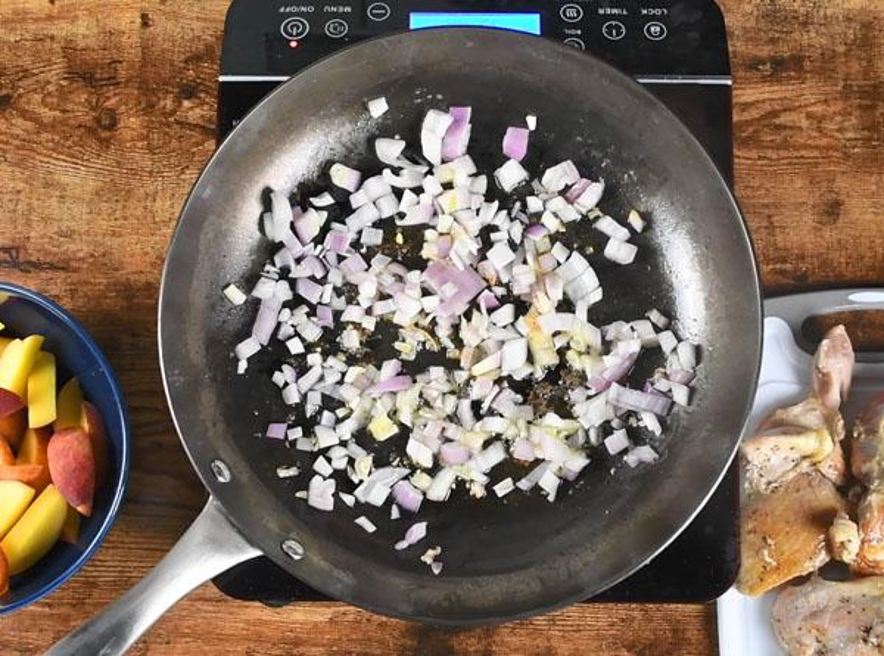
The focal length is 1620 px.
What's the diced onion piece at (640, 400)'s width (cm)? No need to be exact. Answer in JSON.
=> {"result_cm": 1}
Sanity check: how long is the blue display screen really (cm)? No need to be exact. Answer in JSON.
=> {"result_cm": 7}
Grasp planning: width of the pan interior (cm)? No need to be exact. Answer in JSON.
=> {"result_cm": 31}
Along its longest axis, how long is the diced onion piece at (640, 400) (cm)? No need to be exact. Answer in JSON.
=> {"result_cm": 3}
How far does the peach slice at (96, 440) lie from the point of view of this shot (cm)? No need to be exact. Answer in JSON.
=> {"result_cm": 83}
